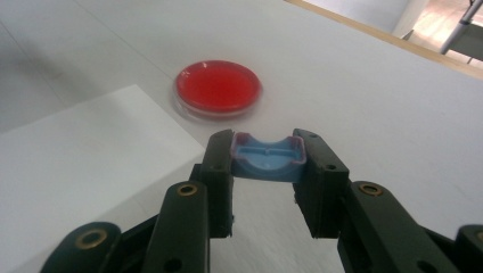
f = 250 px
real length of the small blue curved clip near column 268, row 159, in centimeters? Answer in a sentence.
Based on the photo, the length of the small blue curved clip near column 268, row 159 is estimated at 2.3 cm.
Determine whether the small blue curved clip near column 268, row 159 is narrower than 3 cm. (Y/N)
Y
Give me the depth of the small blue curved clip near column 268, row 159. Measure in centimeters. Answer in a sentence.
The camera sees the small blue curved clip near column 268, row 159 at a depth of 7.7 cm.
